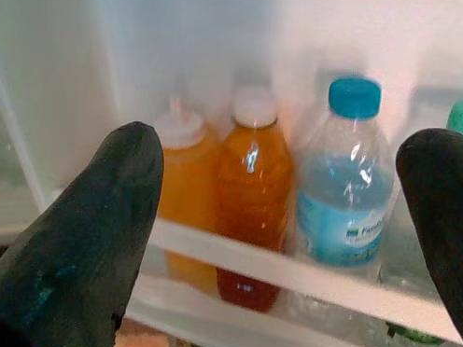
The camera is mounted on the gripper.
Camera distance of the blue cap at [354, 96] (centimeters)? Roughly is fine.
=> Roughly 21 centimeters from the viewpoint.
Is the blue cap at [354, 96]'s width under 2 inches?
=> Yes
